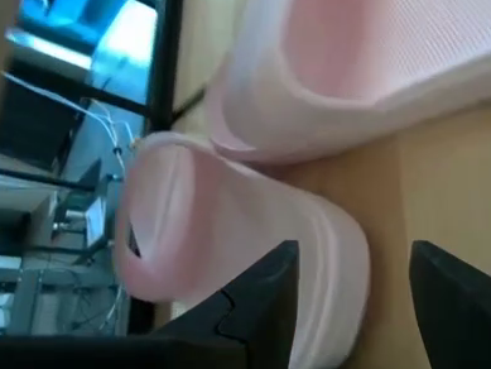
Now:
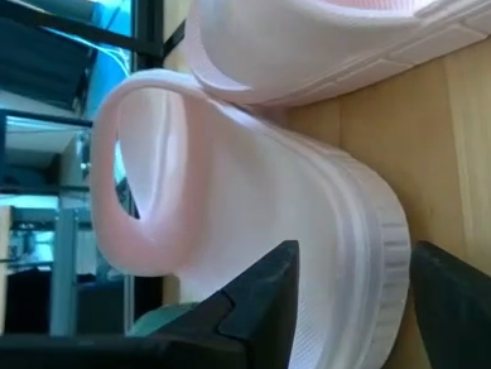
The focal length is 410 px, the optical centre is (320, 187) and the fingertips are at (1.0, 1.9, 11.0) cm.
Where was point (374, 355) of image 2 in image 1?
[335, 355]
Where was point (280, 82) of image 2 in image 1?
[281, 145]
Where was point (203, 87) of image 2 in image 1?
[216, 148]
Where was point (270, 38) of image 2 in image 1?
[278, 115]
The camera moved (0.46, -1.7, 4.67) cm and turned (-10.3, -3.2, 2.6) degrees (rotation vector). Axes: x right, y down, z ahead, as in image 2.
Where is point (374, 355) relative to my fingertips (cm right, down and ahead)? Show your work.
Same point in image 1: (335, 355)
Lens distortion: small
Corrected for the turn = (335, 355) rotated by (10.3, 3.2, -2.6) degrees = (362, 273)
Shift in y = 273 - 355 = -82 px
Pixels from centre = 273 - 187 = 86 px
Depth = (focal length · move down - pixels from centre · move ahead) / shift = (410 · (-1.7) - 86 · 4.67) / (-82) = (-697 - 401.62) / (-82) = -1098.62 / (-82) = 13.4 cm
Right of the camera = (x - centre x) · depth / focal length = (374 - 320) · 13.4 / 410 = 1.8 cm
Down from the camera = (y - centre y) · depth / focal length = (355 - 187) · 13.4 / 410 = 5.5 cm
From the fingertips = (right, down, depth) - fingertips = (1.8, 5.5, 13.4) - (1.0, 1.9, 11.0) = (0.8, 3.6, 2.4) cm
If I closed now, would that point be between the fingertips? no
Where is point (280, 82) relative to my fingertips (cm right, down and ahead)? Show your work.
Same point in image 1: (281, 145)
Lens distortion: small
Corrected for the turn = (281, 145) rotated by (10.3, 3.2, -2.6) degrees = (299, 70)
Shift in x = 299 - 280 = 19 px
Pixels from centre = 299 - 320 = -21 px
Depth = (focal length · move right - pixels from centre · move ahead) / shift = (410 · 0.46 - (-21) · 4.67) / 19 = (188.6 - (-98.07)) / 19 = 286.67 / 19 = 15.1 cm
Right of the camera = (x - centre x) · depth / focal length = (280 - 320) · 15.1 / 410 = -1.5 cm
Down from the camera = (y - centre y) · depth / focal length = (82 - 187) · 15.1 / 410 = -3.9 cm
From the fingertips = (right, down, depth) - fingertips = (-1.5, -3.9, 15.1) - (1.0, 1.9, 11.0) = (-2.5, -5.8, 4.1) cm
If I closed now, would that point be between the fingertips? no
